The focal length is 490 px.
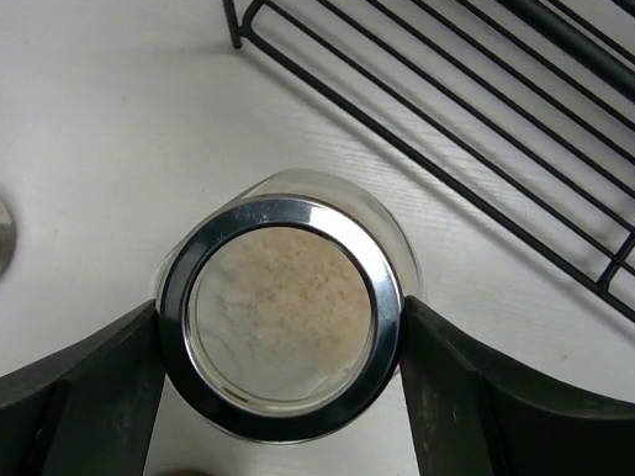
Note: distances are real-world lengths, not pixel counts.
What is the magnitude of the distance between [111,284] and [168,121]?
0.085 metres

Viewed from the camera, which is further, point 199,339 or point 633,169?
point 633,169

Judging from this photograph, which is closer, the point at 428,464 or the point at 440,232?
the point at 428,464

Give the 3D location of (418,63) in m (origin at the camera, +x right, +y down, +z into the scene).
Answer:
(0.051, -0.088, 0.247)

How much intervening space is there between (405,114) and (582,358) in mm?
151

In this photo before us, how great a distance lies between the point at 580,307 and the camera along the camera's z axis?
247 mm

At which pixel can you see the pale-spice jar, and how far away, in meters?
(281, 296), 0.145 meters

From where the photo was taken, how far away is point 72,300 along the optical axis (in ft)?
0.763

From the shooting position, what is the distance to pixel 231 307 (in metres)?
0.144

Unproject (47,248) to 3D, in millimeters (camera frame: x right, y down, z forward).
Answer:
(-132, 5, 233)

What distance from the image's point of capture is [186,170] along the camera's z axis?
239 mm

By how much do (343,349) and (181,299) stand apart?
49 millimetres

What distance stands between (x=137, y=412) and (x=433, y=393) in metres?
0.071

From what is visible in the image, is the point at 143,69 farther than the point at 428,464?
Yes

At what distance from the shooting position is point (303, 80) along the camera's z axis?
0.795 ft

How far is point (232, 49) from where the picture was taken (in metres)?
0.243

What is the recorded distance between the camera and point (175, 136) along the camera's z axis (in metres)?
0.239

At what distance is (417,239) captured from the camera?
0.800ft
